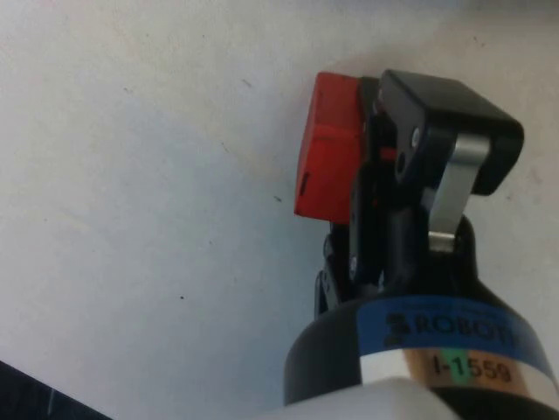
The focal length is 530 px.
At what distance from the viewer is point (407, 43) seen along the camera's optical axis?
9.26 inches

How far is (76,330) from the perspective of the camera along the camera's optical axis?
39.3cm

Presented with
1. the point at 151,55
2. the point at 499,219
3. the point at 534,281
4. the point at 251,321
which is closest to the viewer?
the point at 151,55

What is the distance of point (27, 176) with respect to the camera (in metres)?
0.30

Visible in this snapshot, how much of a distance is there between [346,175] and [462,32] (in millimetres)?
79

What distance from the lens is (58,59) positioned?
25.2cm

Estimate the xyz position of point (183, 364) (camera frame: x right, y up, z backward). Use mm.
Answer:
(-76, -112, -413)

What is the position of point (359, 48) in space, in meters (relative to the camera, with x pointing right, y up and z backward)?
(0.035, 0.076, -0.238)

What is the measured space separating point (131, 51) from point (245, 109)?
0.06m

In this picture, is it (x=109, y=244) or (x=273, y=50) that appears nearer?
(x=273, y=50)

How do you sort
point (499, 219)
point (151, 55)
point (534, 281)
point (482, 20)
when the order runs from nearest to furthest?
point (482, 20)
point (151, 55)
point (499, 219)
point (534, 281)

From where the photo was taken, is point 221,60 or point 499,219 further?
point 499,219

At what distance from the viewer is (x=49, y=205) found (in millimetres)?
313

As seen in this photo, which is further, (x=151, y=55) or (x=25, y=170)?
(x=25, y=170)

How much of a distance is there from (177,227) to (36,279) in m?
0.12

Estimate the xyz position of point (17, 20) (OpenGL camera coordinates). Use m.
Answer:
(-0.119, 0.089, -0.241)

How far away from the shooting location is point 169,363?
1.357 ft

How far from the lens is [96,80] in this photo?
0.26m

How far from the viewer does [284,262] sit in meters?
0.33

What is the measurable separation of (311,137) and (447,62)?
73mm

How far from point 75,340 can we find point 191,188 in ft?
0.60

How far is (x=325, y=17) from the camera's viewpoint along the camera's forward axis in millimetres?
230
